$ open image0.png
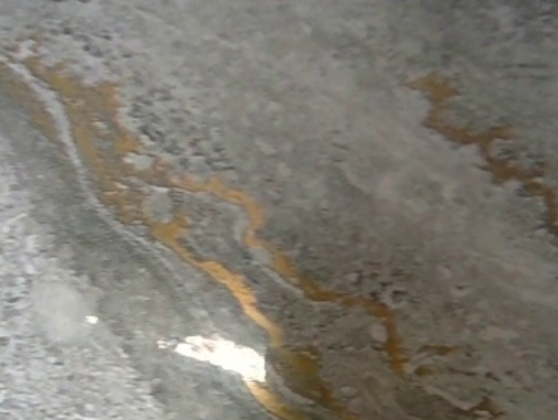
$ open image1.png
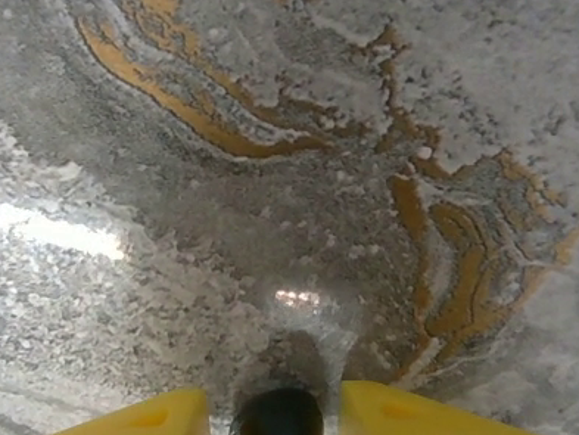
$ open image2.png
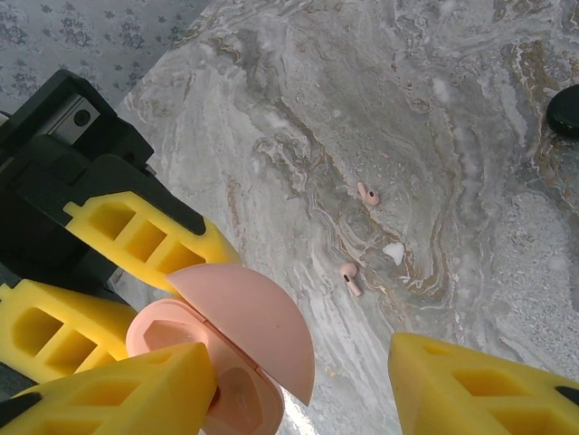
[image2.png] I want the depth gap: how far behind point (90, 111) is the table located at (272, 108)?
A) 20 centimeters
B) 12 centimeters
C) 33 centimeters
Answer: C
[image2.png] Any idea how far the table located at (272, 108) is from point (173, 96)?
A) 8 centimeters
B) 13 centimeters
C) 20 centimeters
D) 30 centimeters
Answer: C
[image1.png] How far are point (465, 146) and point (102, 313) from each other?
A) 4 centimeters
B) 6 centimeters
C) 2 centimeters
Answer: B
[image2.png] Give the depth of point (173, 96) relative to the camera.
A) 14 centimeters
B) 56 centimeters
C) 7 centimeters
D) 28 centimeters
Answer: B
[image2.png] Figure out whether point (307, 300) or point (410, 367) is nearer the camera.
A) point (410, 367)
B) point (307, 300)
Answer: A
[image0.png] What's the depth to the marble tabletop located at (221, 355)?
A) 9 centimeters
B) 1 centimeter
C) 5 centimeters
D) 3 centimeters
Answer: A
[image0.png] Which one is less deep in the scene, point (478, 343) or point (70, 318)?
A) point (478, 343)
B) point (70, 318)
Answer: A
